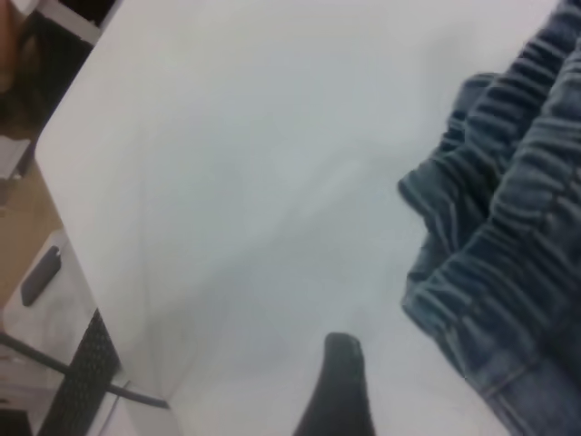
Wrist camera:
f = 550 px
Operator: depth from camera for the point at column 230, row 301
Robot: 35.8 cm
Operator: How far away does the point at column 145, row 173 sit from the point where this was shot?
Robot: 47.5 cm
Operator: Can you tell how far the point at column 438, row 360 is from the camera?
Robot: 25.2 cm
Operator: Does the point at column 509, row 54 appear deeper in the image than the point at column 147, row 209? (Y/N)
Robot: N
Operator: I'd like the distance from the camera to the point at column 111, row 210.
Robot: 49.7 cm
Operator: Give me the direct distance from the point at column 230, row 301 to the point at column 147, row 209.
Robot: 14.1 cm
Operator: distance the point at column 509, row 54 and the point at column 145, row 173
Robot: 30.8 cm
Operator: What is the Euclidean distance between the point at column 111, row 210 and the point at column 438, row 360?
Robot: 34.1 cm
